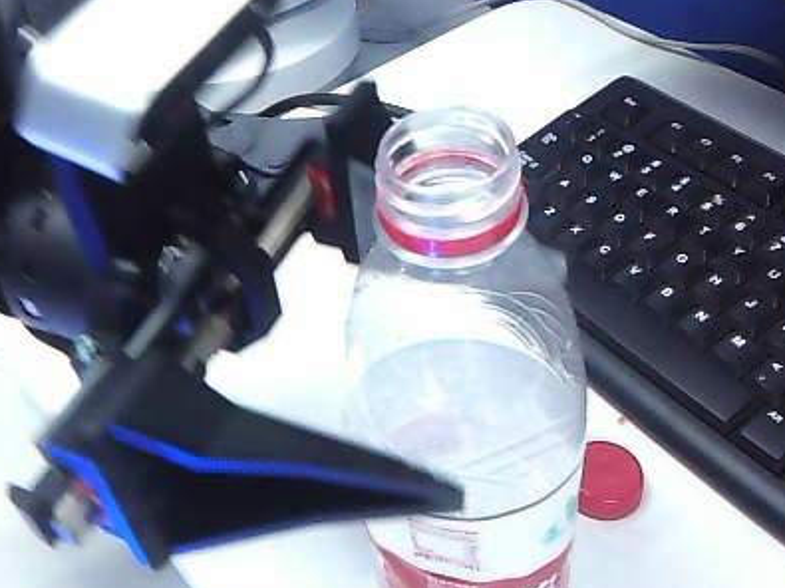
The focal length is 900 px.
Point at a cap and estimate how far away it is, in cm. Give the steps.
Pixel: (611, 481)
Edge pixels: (607, 521), (618, 446)
Size in the image = √((618 - 607)² + (521 - 446)²) = 76 px
Actual size ≈ 3.1 cm
Depth = focal length × actual size / size in the image = 900 × 3.1 / 76 = 36.7 cm
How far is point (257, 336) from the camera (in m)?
0.26
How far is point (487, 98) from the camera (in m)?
0.58
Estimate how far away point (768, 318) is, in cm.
38.8
